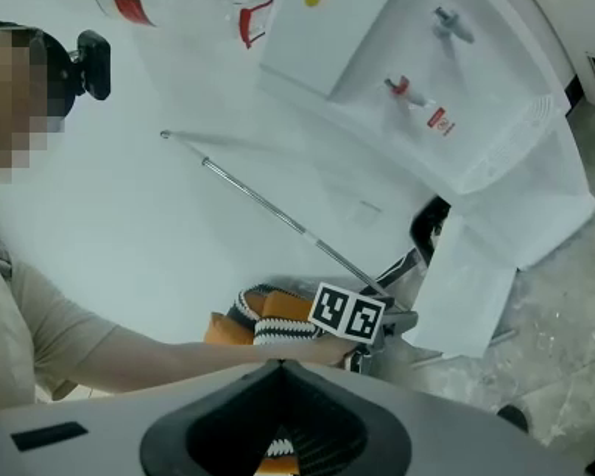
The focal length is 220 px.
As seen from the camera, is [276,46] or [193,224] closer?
[276,46]

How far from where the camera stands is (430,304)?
1.329ft

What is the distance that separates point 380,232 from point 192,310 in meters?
1.201

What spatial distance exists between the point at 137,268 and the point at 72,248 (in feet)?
1.557

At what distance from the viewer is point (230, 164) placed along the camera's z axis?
65.1cm

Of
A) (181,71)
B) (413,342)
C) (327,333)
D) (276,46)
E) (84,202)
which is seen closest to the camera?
(276,46)

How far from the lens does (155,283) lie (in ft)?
3.641

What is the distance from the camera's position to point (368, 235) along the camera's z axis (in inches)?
32.77

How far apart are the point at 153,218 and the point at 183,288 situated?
1.594ft

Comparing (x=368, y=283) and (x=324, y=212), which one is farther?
(x=324, y=212)

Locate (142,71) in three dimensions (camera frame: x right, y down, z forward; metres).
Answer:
(-0.411, -0.465, 0.448)

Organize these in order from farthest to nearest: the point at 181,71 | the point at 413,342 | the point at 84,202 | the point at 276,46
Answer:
the point at 84,202
the point at 181,71
the point at 413,342
the point at 276,46

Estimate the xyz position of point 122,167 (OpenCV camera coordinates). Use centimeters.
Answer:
(-61.0, -26.1, 63.9)

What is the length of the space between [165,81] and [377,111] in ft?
1.827

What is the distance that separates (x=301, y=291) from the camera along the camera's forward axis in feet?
3.534

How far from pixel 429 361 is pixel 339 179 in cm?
70.8

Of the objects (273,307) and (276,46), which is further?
(273,307)

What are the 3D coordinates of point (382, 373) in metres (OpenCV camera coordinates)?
(0.382, 0.589, 0.853)

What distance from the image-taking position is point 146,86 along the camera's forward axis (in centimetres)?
47.8

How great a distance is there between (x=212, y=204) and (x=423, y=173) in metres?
0.651

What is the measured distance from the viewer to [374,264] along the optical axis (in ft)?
3.107

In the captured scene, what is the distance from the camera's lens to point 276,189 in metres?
0.711

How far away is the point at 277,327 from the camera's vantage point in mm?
799
